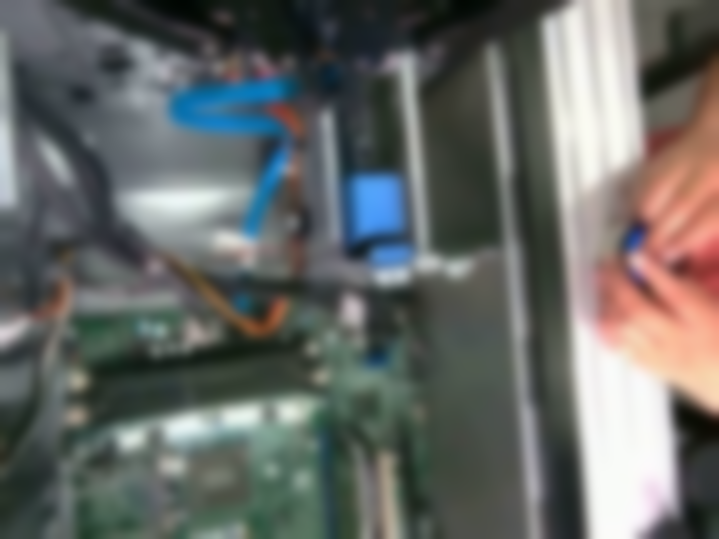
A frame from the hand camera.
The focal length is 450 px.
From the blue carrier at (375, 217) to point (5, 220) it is 17.6cm.
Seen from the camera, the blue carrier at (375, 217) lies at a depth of 19.9cm.
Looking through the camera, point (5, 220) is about 20.9cm away.
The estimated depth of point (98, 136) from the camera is 30.0cm.
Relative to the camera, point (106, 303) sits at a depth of 28.9cm.
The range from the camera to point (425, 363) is 34.7cm.
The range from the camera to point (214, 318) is 29.2cm.
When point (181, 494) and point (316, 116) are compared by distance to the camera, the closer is point (316, 116).
